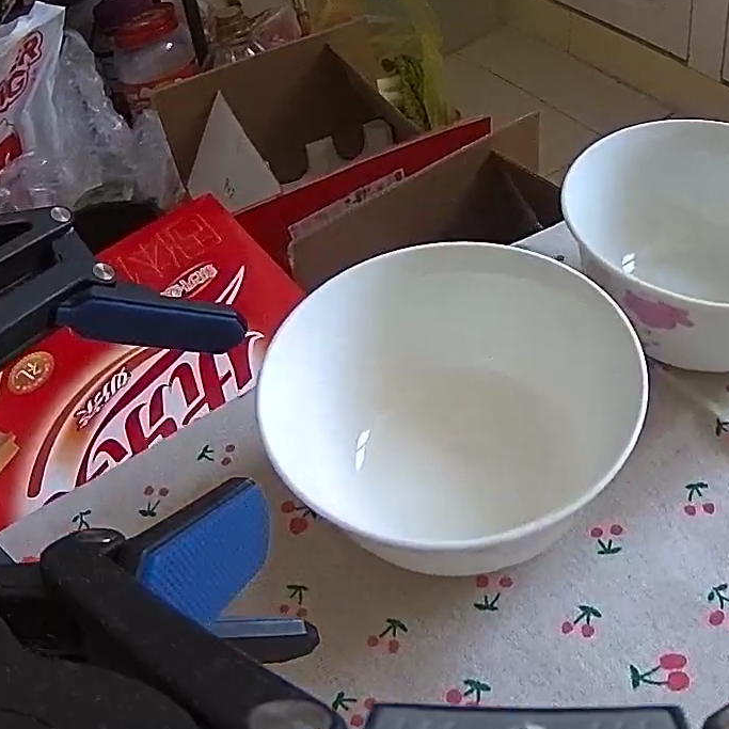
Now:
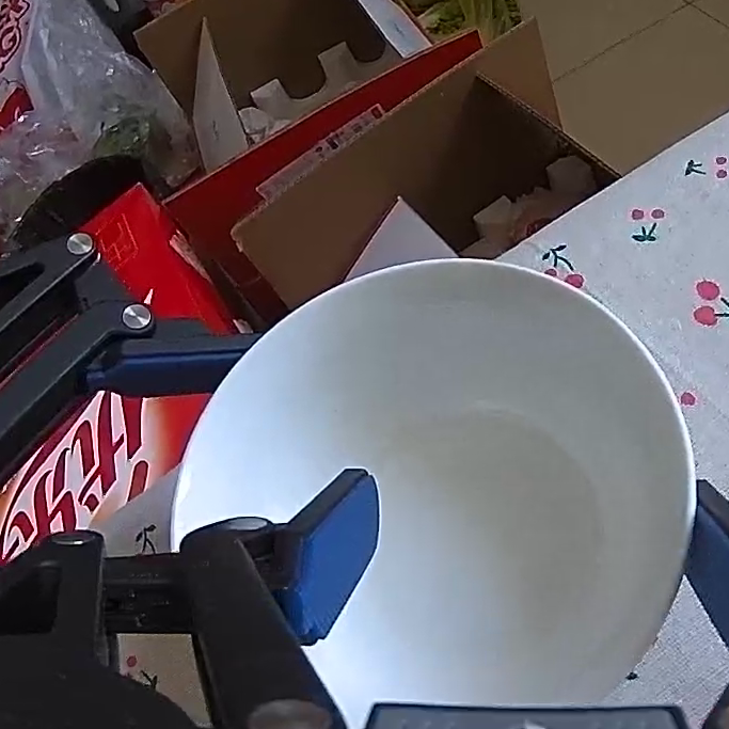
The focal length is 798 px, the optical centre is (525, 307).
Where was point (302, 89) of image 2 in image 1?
[295, 168]
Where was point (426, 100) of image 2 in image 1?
[447, 168]
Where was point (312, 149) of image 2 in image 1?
[344, 198]
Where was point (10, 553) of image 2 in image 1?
[94, 476]
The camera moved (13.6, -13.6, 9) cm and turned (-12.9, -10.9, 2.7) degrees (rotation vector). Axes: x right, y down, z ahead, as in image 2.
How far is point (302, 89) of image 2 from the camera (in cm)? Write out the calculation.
Match in image 1: (295, 168)
Lens distortion: too large to triangulate
Depth by eye ≈ 94.5 cm
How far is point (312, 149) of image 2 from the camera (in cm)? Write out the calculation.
Match in image 1: (344, 198)
Lens distortion: too large to triangulate
Depth by eye ≈ 63.5 cm
